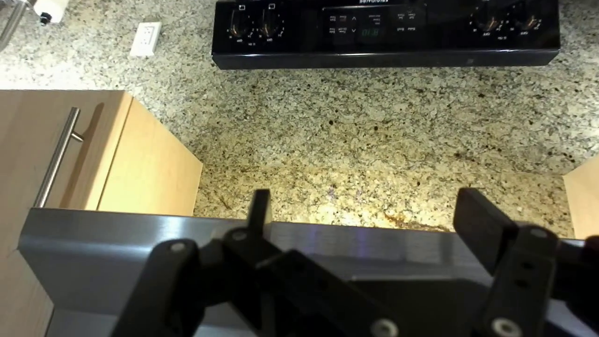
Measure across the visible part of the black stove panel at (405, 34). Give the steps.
Actual size: about 75.6 cm
Edge pixels: (213, 34), (559, 34)
Size in pixels = 559 - 213 = 346 px
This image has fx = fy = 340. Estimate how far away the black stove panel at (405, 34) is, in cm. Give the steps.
Distance = focal length * actual size / size in pixels = 340 * 75.6 / 346 = 74.3 cm
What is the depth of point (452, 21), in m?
0.758
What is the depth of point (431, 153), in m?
0.748
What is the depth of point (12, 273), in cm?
44.7
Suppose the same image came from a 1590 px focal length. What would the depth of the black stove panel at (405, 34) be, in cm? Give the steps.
Distance = focal length * actual size / size in pixels = 1590 * 75.6 / 346 = 347.4 cm
